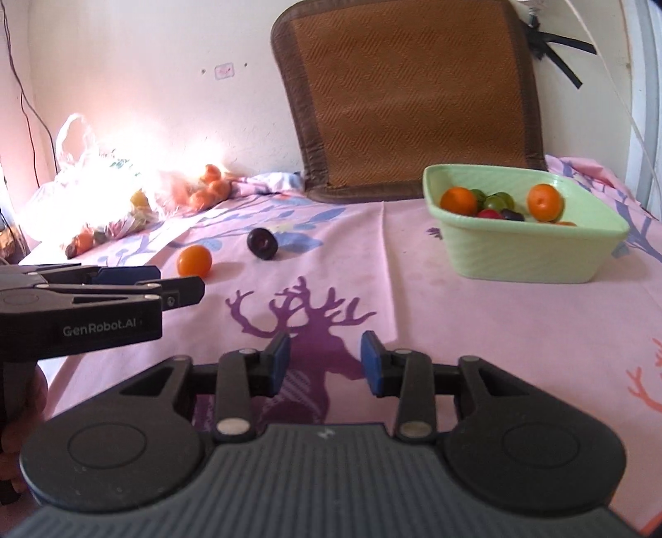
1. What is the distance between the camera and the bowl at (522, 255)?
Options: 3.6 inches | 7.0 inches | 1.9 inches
7.0 inches
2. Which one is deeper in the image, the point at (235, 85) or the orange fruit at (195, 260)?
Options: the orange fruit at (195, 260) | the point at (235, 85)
the point at (235, 85)
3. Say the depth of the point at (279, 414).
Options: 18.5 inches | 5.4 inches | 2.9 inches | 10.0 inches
5.4 inches
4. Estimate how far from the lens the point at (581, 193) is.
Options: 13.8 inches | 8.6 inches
8.6 inches
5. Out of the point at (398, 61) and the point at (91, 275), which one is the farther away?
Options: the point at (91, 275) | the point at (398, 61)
the point at (398, 61)
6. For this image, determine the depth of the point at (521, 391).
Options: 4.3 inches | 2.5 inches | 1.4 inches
2.5 inches
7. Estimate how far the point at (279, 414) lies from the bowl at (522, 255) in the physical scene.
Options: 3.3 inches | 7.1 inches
7.1 inches
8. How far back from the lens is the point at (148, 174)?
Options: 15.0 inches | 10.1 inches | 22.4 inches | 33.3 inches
15.0 inches
